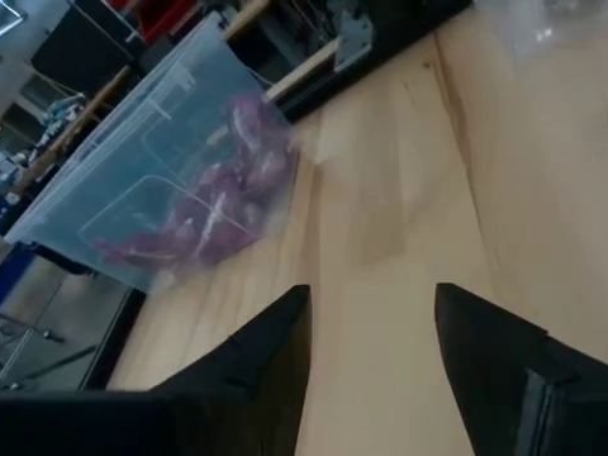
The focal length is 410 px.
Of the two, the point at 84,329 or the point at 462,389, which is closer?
the point at 462,389

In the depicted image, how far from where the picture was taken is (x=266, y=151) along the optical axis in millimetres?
384

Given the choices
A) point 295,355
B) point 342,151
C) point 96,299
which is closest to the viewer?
point 295,355

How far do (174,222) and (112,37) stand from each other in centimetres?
386.2

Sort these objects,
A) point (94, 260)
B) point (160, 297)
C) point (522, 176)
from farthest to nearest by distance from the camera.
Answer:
point (160, 297) → point (94, 260) → point (522, 176)

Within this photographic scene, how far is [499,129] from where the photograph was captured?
25.2cm

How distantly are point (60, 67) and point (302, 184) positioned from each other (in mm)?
4291

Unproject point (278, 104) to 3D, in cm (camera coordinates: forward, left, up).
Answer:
(52.9, 3.2, 15.8)

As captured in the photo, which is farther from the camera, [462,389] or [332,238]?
[332,238]

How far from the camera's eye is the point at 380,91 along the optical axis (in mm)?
399

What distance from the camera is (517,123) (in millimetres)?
244

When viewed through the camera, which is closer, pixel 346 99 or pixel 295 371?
pixel 295 371

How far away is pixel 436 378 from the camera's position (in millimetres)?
184

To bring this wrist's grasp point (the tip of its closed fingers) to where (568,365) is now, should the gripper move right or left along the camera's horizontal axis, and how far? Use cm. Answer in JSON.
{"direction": "right", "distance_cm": 2.4}

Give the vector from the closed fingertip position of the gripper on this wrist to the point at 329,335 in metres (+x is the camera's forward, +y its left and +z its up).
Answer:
(0.138, 0.001, -0.045)

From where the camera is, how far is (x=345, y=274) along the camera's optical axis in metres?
0.272

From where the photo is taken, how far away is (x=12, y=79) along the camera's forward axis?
4542 mm

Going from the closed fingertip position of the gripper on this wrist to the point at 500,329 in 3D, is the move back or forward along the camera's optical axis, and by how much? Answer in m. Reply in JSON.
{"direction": "back", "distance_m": 0.035}

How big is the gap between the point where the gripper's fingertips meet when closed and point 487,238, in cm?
12.9

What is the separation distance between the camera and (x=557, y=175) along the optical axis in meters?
0.202

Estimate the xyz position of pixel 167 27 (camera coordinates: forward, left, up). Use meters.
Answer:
(3.154, 1.020, 1.513)

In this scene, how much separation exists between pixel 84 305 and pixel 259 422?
13.657 ft

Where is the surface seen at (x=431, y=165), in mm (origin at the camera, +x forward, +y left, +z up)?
(277, -88, 43)

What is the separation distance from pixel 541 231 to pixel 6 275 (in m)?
5.230

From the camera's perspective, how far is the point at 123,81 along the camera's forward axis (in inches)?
136.65

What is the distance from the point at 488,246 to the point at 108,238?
1.102 feet

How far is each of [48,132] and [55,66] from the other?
2.999ft
